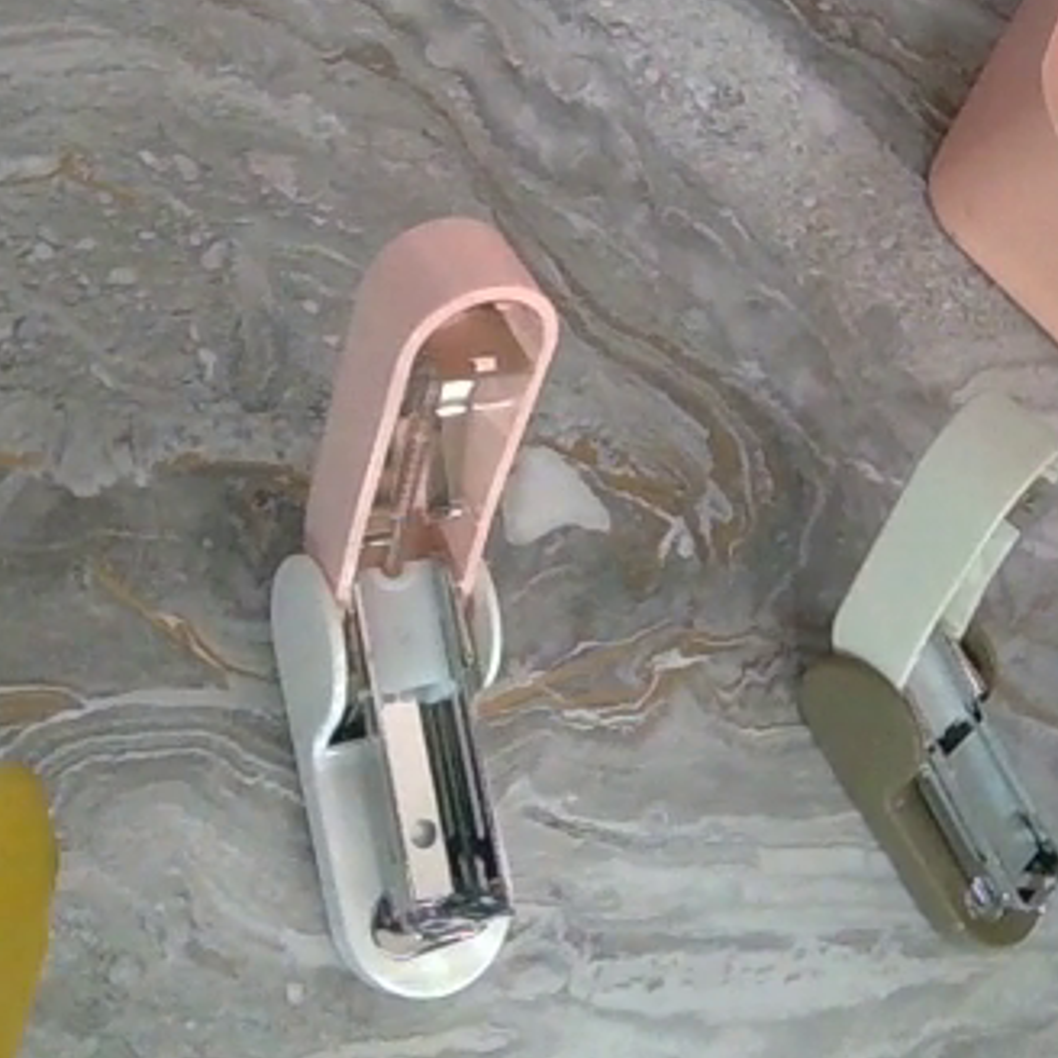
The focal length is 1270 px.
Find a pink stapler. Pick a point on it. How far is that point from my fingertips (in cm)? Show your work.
Where the fingertips would meet: at (572, 839), depth ~ 9.3 cm
Pink stapler: at (385, 617), depth ~ 18.5 cm
Ahead = object depth - fingertip depth = 18.5 - 9.3 = 9.2 cm
Right of the fingertips ~ -2.6 cm
Down from the fingertips ~ 0.2 cm
Total distance = sqrt(ahead**2 + right**2 + down**2) = sqrt(9.2**2 + (-2.6)**2 + 0.2**2) = 9.6 cm
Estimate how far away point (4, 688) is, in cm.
17.7
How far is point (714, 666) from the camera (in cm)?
23.3
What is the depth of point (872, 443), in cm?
27.0
